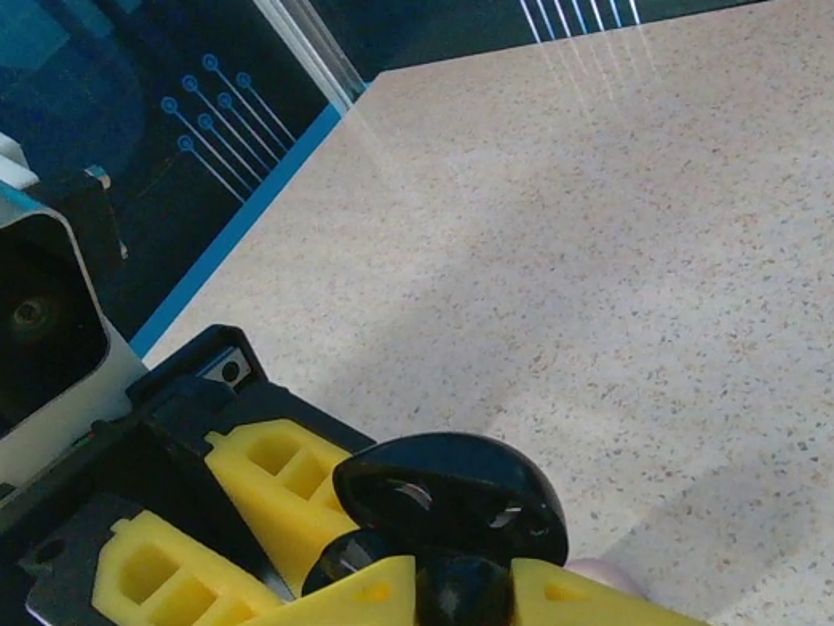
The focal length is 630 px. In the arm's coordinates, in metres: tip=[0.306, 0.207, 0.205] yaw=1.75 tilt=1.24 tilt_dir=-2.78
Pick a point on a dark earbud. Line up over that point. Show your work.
Dark earbud: pixel (472, 602)
Spot straight below the gripper: (467, 593)
Error right in the picture ≈ 0.006 m
Error up in the picture ≈ -0.006 m
Picture right, in the arm's axes = (cos(yaw), sin(yaw)) = (cos(1.75), sin(1.75)) = (-0.178, 0.984)
Picture up, in the arm's axes = (-sin(yaw), cos(yaw)) = (-0.984, -0.178)
Move = error right * picture right + error up * picture up = 0.006 * (-0.178, 0.984) + (-0.006) * (-0.984, -0.178) = (0.005, 0.007) m
Target = tip + move = (0.306, 0.207) + (0.005, 0.007) = (0.311, 0.214) m
Distance to move = sqrt(0.005^2 + 0.007^2) = 0.009 m
Lined up before the move (within 0.02 m)? 0.009 < 0.02, so yes
